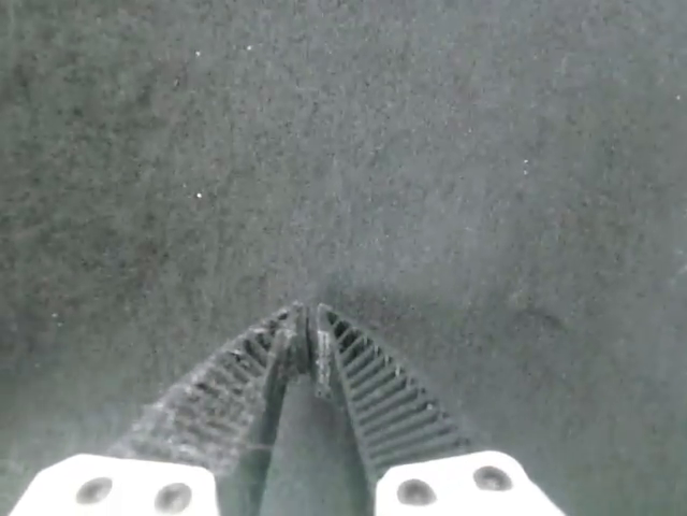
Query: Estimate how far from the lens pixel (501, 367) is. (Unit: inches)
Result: The depth is 5.8 inches.
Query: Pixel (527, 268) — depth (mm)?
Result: The camera is 149 millimetres from pixel (527, 268).
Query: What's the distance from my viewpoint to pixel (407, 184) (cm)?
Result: It's roughly 14.6 centimetres from the lens.
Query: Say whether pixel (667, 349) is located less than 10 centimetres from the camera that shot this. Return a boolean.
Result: false
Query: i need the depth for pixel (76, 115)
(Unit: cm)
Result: That's 13.7 centimetres.
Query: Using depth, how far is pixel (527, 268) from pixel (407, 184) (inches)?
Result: Around 1.8 inches, point to point.
